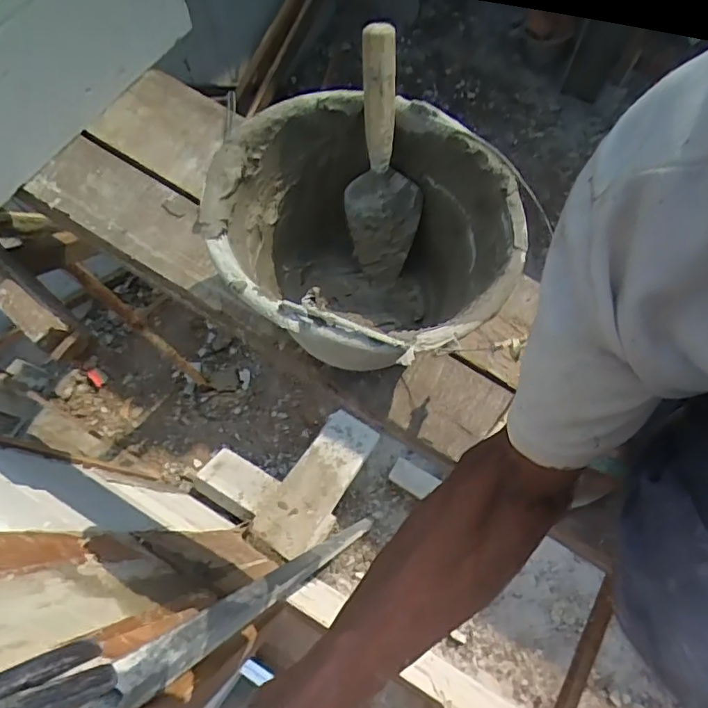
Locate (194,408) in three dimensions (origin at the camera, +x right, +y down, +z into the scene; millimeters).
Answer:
(-795, 272, 2693)

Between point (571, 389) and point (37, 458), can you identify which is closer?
point (571, 389)

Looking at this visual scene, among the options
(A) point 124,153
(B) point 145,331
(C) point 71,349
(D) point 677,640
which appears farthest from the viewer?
(B) point 145,331

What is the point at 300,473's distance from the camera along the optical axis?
2.092 m

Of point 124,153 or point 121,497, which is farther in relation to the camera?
point 121,497

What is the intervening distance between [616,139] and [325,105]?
1.123ft

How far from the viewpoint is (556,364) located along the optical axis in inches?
13.03

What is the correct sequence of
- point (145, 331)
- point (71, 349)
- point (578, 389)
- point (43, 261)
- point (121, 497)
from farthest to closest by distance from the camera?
point (145, 331), point (121, 497), point (43, 261), point (71, 349), point (578, 389)

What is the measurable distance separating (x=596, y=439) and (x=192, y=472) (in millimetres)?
2483

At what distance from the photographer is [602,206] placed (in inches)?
10.30

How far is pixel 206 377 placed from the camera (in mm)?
2670

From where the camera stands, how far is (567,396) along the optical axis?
32.8 centimetres

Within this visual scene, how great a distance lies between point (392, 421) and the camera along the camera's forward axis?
657 millimetres

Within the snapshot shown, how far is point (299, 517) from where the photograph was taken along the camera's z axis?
2037 millimetres

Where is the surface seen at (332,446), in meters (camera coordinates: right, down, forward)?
(-0.085, 0.373, 2.170)

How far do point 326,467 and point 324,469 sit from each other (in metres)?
0.012

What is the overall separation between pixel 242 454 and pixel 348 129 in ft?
7.257

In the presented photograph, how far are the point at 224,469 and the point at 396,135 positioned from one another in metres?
2.101

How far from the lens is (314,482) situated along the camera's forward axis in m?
2.088

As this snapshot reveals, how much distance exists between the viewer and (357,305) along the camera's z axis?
0.677 meters

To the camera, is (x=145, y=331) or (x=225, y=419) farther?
(x=225, y=419)

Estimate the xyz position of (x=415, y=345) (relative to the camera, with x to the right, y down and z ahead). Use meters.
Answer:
(0.051, -0.007, 0.449)

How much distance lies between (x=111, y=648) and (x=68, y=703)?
37.9 cm
